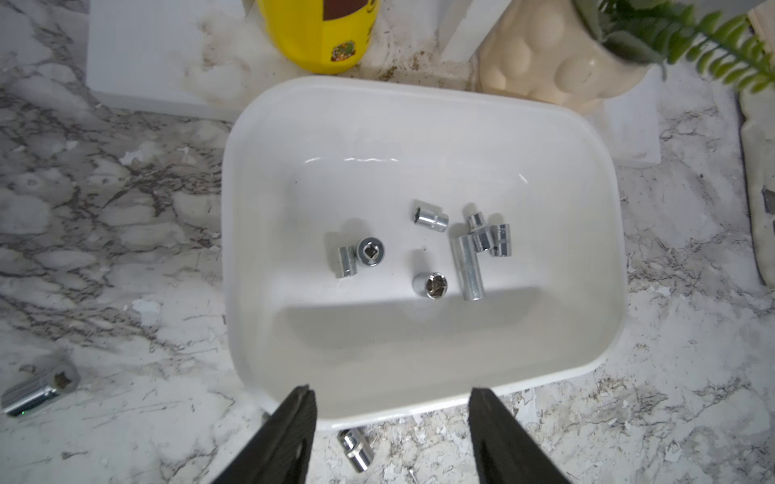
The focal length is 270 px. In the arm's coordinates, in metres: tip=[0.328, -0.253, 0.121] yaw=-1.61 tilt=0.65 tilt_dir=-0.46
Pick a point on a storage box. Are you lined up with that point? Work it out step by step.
Storage box: pixel (377, 343)
Spot straight below the gripper: (347, 338)
Offset right in the image ≈ 0.022 m
Offset up in the image ≈ -0.004 m
Image right, in the arm's axes = (cos(yaw), sin(yaw)) = (cos(-1.61), sin(-1.61)) = (-0.039, -0.999)
Image up, in the arm's axes = (-sin(yaw), cos(yaw)) = (0.999, -0.039)
Move = offset right × image right + offset up × image up = 0.022 × (-0.039, -0.999) + (-0.004) × (0.999, -0.039) = (-0.005, -0.022) m
New position = tip + move = (0.328, -0.253) + (-0.005, -0.022) = (0.323, -0.275) m
Length of the move = √((-0.005)² + (-0.022)²) = 0.023 m
Lined up (within 0.02 m)? 0.023 ≥ 0.02, so no
